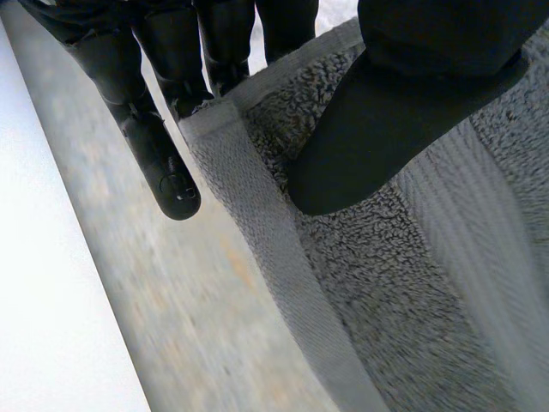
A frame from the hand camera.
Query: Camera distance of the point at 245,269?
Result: 55.1cm
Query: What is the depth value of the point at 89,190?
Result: 68.6cm
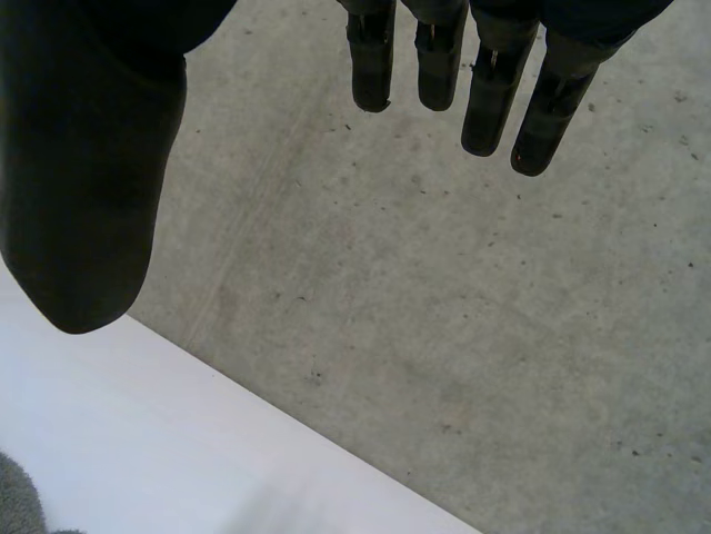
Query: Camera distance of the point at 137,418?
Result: 50.4cm
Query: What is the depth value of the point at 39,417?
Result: 43.6cm
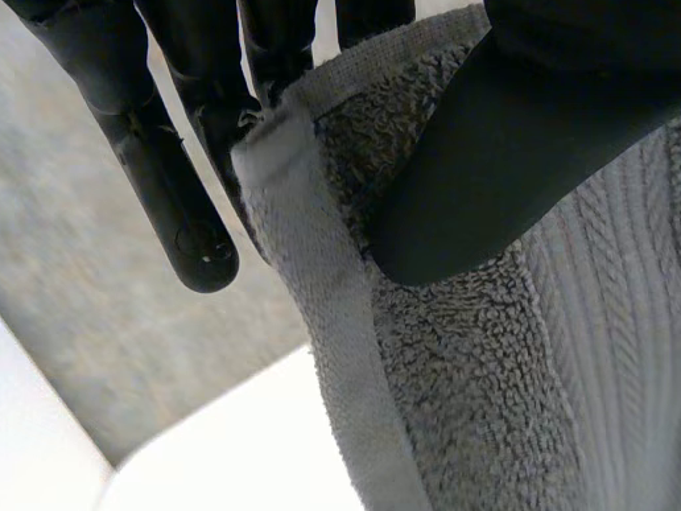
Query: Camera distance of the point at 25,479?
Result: 49.1cm
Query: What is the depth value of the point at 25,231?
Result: 61.1cm
